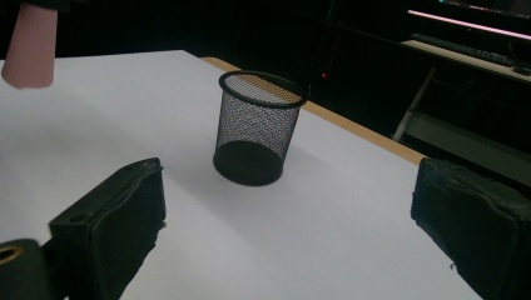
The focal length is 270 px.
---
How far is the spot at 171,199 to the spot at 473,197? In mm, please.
235 millimetres

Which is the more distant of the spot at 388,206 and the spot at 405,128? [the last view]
the spot at 405,128

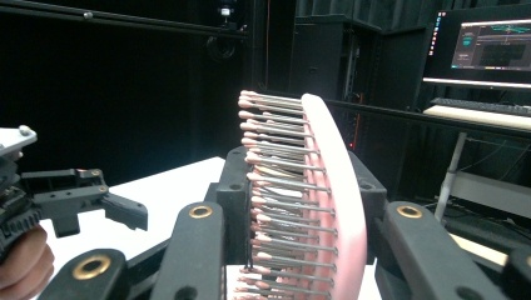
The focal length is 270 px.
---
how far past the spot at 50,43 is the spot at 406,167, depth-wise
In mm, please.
684 millimetres

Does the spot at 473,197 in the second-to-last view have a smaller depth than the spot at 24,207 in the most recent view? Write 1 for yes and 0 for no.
1

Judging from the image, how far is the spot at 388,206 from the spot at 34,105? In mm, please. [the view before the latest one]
444 millimetres

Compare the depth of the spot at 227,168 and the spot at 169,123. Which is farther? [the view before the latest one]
the spot at 169,123

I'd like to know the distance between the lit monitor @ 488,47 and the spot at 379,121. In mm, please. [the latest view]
691 millimetres

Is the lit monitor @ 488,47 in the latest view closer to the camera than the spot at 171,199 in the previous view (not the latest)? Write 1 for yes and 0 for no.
0

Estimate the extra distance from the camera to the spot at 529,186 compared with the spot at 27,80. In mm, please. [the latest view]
508 millimetres

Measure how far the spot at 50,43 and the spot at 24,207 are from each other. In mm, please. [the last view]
1020 millimetres

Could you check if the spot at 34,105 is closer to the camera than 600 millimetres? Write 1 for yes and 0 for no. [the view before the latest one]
1

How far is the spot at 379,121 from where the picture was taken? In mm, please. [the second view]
1819 millimetres

